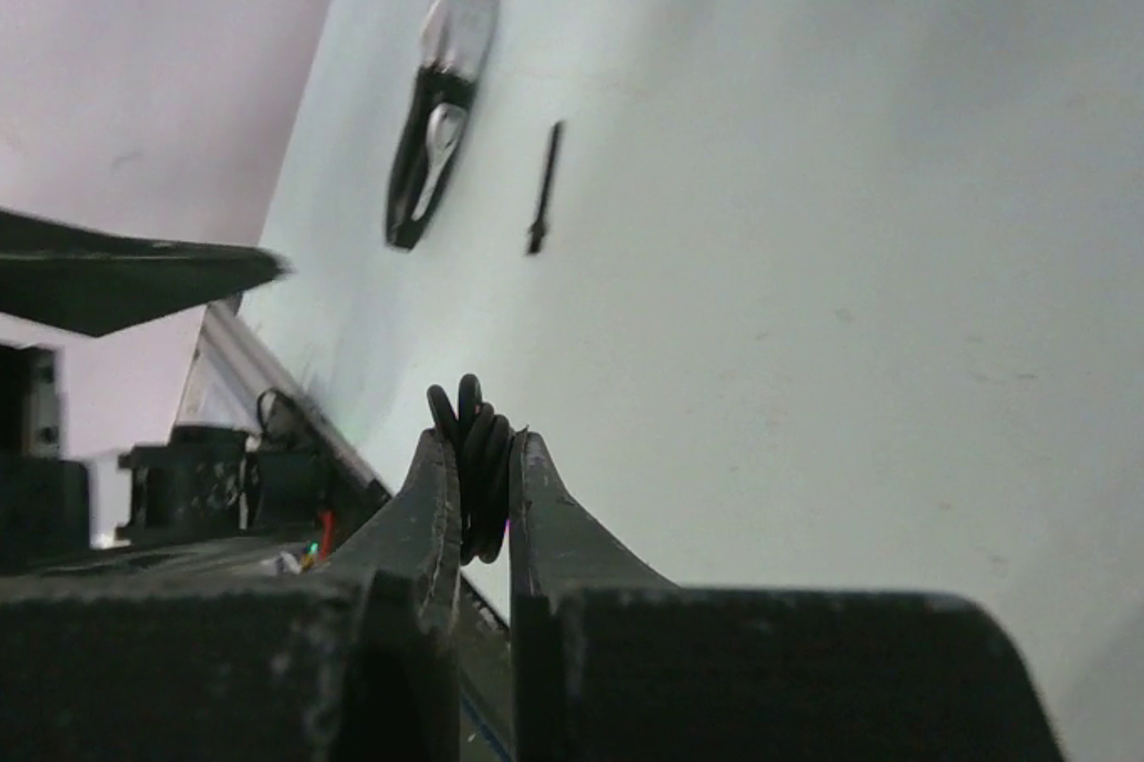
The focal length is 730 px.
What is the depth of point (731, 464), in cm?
33.8
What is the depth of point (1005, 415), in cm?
26.1
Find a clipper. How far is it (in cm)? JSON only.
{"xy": [459, 24], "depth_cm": 46.5}
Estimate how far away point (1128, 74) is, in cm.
24.5
